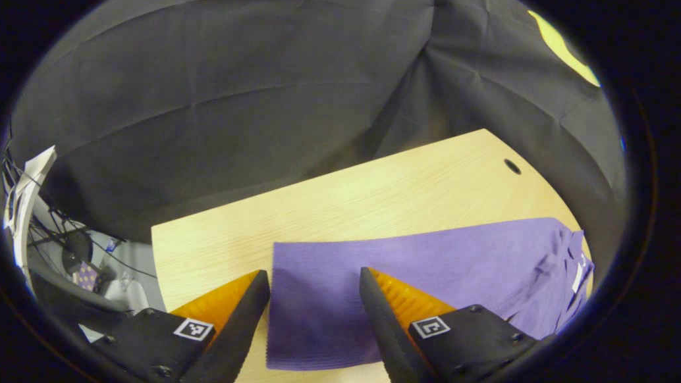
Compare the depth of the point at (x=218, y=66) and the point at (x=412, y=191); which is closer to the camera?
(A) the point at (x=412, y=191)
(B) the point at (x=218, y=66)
A
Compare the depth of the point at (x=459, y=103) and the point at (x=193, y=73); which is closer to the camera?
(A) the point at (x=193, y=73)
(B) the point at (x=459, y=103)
A
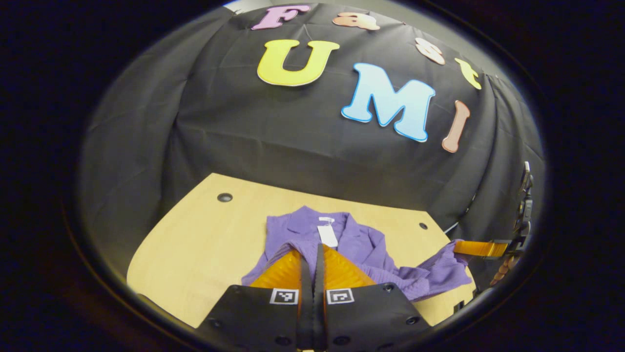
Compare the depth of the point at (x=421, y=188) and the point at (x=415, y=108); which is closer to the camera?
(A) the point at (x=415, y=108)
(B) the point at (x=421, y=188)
A
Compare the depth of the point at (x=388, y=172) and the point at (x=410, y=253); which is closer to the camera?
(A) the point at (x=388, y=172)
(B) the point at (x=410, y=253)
B
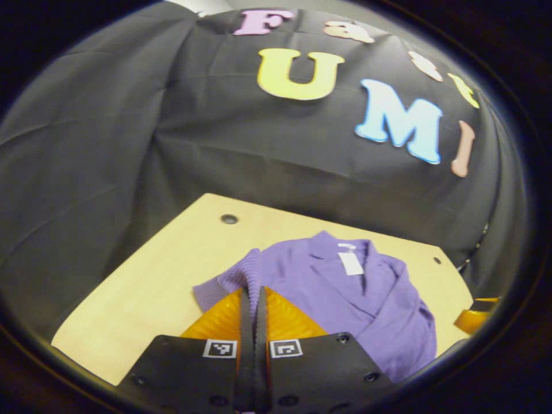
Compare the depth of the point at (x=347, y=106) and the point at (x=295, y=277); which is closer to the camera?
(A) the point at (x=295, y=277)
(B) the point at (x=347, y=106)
A
